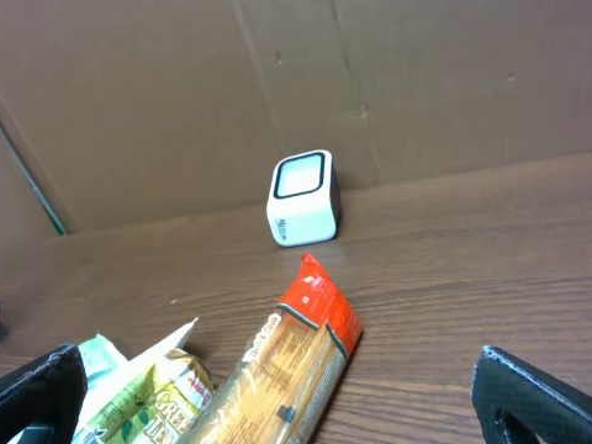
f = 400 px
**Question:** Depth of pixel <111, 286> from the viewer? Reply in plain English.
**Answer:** Seen from the camera, pixel <111, 286> lies at a depth of 25in.

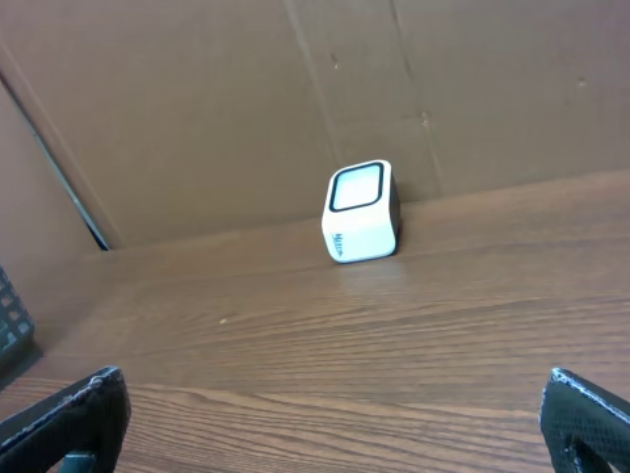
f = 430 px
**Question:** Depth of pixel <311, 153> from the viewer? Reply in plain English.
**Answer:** Seen from the camera, pixel <311, 153> lies at a depth of 27in.

